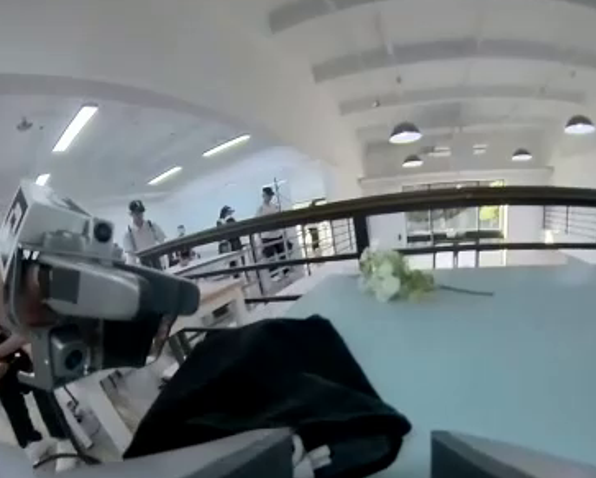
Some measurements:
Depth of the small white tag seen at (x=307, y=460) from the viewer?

About 14.8 cm

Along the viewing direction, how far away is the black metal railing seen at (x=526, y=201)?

About 71.0 cm

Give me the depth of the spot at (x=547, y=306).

About 31.4 cm

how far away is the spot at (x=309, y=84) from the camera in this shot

About 444.2 cm

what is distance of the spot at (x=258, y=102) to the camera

About 313.4 cm

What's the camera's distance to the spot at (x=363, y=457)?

About 14.1 cm

